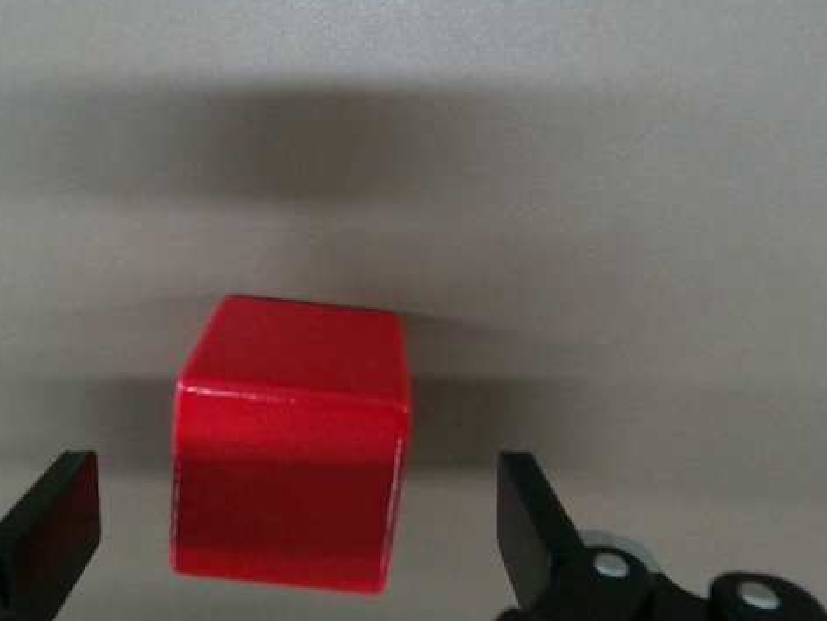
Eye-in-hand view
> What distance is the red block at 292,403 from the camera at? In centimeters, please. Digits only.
14.2
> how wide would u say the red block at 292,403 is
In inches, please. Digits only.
1.9
